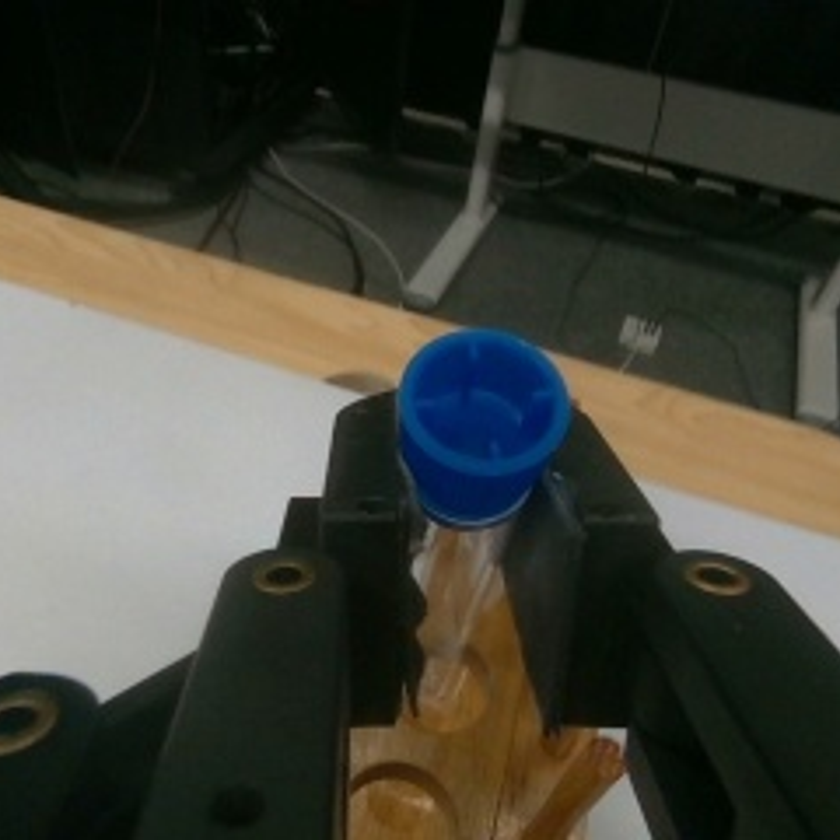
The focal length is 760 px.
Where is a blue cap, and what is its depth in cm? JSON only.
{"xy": [481, 393], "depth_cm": 9.0}
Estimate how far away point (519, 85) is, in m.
1.513
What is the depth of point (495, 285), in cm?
156.4
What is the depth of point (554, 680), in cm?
8.0
